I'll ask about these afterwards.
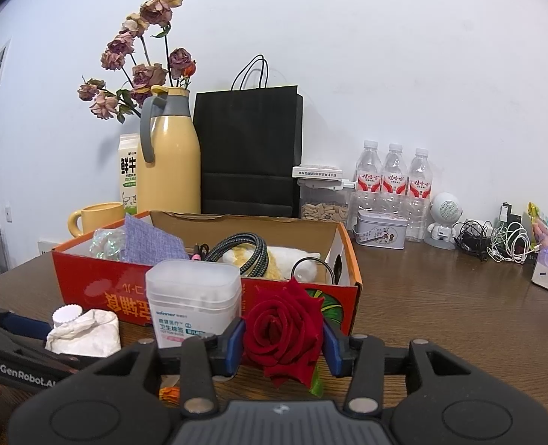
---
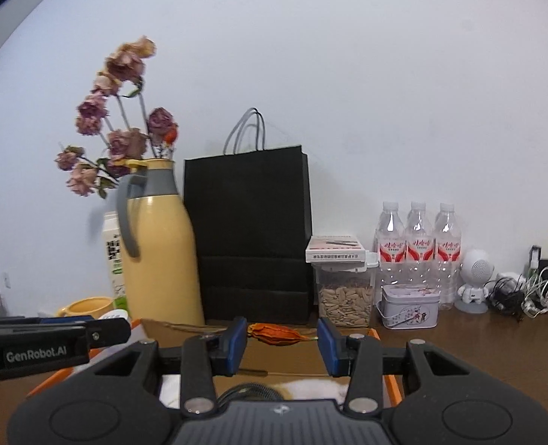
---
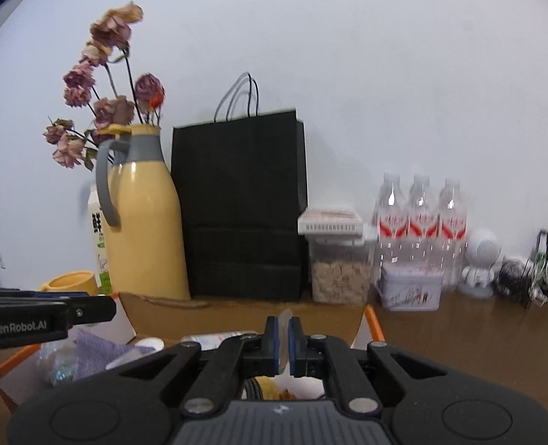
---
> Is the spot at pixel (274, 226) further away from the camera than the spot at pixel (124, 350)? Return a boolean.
True
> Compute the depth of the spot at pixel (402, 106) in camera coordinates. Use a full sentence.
The spot at pixel (402, 106) lies at roughly 489 millimeters from the camera.
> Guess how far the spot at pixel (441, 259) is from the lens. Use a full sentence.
The photo places the spot at pixel (441, 259) at a depth of 457 millimeters.
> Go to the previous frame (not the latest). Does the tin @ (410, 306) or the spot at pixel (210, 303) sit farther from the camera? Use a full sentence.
Of the tin @ (410, 306) and the spot at pixel (210, 303), the one farther from the camera is the spot at pixel (210, 303).
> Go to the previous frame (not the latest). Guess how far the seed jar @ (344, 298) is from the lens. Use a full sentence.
Measured from the camera, the seed jar @ (344, 298) is 459 millimeters away.
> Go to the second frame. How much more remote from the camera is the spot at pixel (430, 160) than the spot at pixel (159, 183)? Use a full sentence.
Relative to the camera, the spot at pixel (430, 160) is deeper than the spot at pixel (159, 183) by 94 millimeters.
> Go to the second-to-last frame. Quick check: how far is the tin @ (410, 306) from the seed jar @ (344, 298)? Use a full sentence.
Measured in 3D, the distance from the tin @ (410, 306) to the seed jar @ (344, 298) is 120 millimeters.
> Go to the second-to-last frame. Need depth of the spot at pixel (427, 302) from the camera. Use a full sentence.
Along the camera's viewing axis, the spot at pixel (427, 302) is 422 millimeters out.
